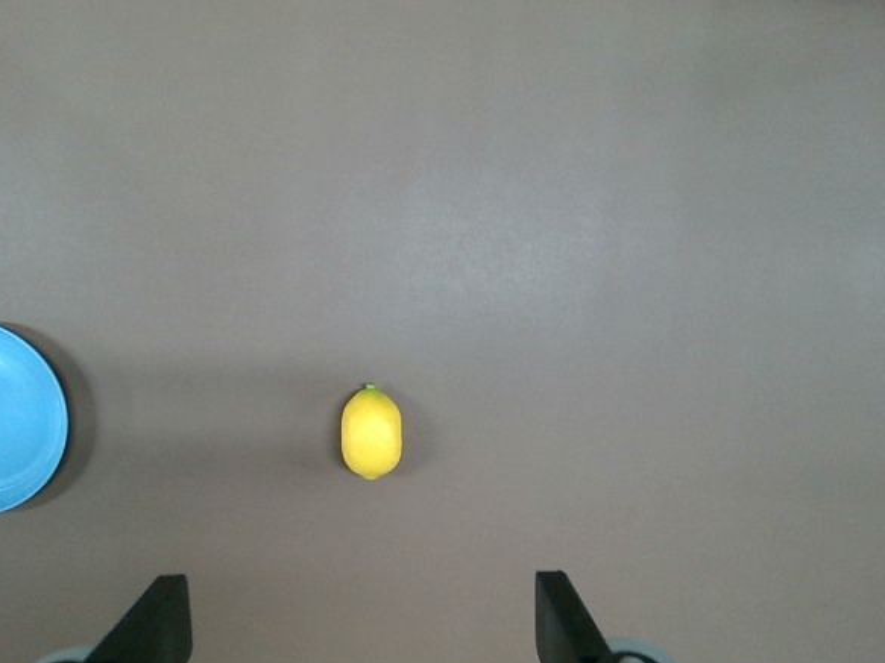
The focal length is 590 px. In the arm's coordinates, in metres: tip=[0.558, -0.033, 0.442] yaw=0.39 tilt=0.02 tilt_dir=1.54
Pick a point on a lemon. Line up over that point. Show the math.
Lemon: pixel (371, 416)
Spot straight below the gripper: (384, 382)
Offset right in the image ≈ -0.013 m
Offset up in the image ≈ -0.024 m
Image right, in the arm's axes = (cos(yaw), sin(yaw)) = (cos(0.39), sin(0.39)) = (0.925, 0.380)
Image up, in the arm's axes = (-sin(yaw), cos(yaw)) = (-0.380, 0.925)
Move = offset right × image right + offset up × image up = -0.013 × (0.925, 0.380) + (-0.024) × (-0.380, 0.925) = (-0.003, -0.027) m
Target = tip + move = (0.558, -0.033) + (-0.003, -0.027) = (0.555, -0.060) m
Length of the move = √((-0.003)² + (-0.027)²) = 0.027 m
Lined up before moving (within 0.02 m)? 0.027 ≥ 0.02, so no
